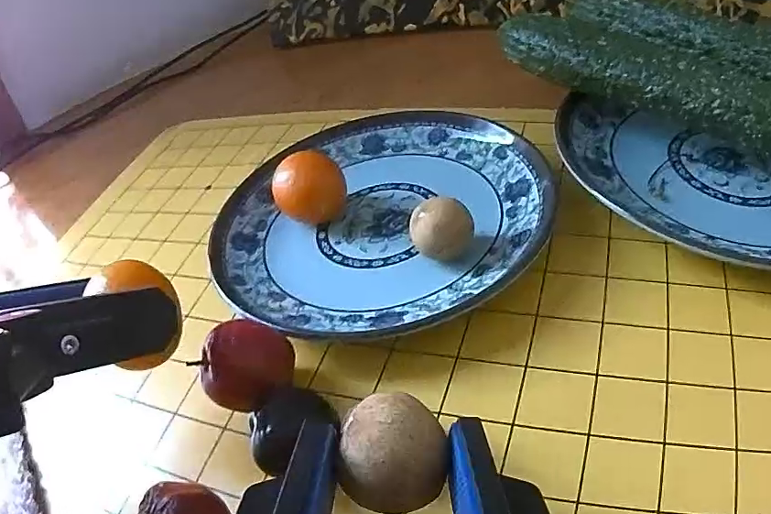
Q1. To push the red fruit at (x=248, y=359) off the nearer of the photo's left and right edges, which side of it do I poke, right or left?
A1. Right

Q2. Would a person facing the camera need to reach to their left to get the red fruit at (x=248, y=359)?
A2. No

